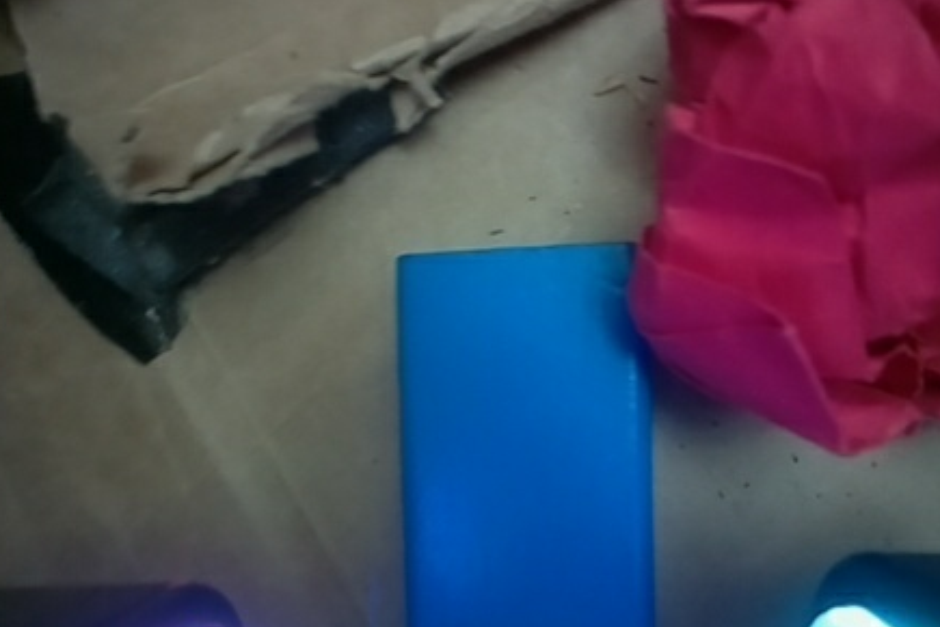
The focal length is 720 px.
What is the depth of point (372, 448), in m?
0.105
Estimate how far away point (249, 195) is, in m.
0.099
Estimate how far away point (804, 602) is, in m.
0.095
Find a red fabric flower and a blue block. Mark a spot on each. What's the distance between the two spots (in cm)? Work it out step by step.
Red fabric flower: pixel (830, 297), depth ≈ 5.8 cm
Blue block: pixel (521, 357), depth ≈ 8.5 cm
Offset in the image plane ≈ 2.5 cm
Depth offset = 8.5 − 5.8 = 2.7 cm
Distance = √(offset in the image plane² + depth offset²) = √(2.5² + 2.7²) = 3.7 cm
